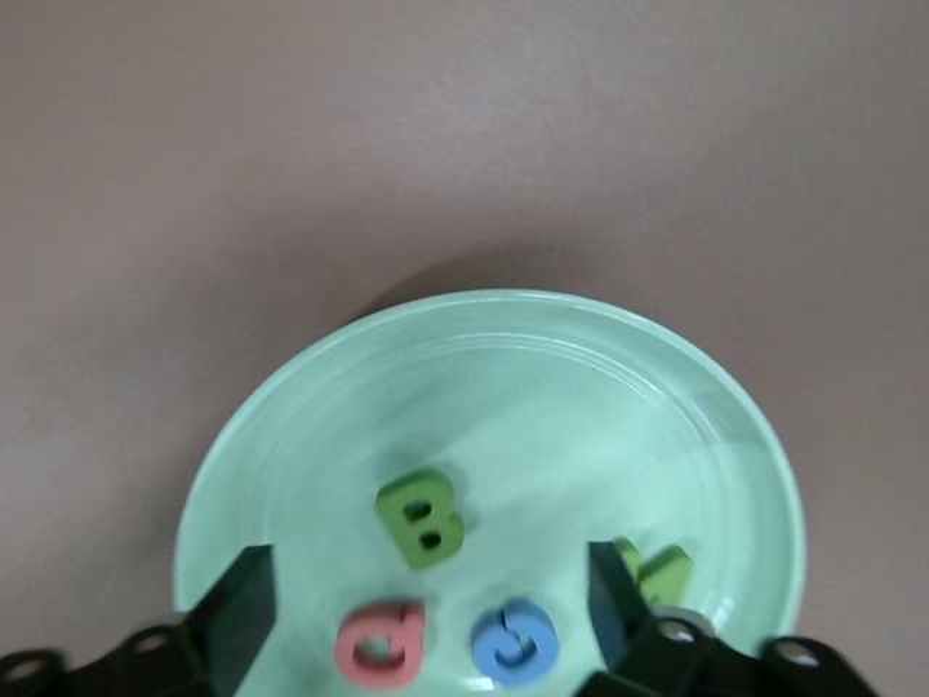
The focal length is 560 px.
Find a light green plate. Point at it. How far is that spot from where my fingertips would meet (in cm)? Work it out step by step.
Where the fingertips would meet: at (430, 555), depth ≈ 16.4 cm
Light green plate: at (575, 424), depth ≈ 18.8 cm
Forward = object depth - fingertip depth = 18.8 - 16.4 = 2.4 cm
Right of the fingertips ≈ 4.7 cm
Down from the fingertips ≈ -3.5 cm
Straight-line distance = sqrt(forward^2 + right^2 + down^2) = sqrt(2.4^2 + 4.7^2 + (-3.5)^2) = 6.3 cm
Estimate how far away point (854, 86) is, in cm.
16.8
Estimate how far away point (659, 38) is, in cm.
16.2
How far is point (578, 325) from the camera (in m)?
0.17
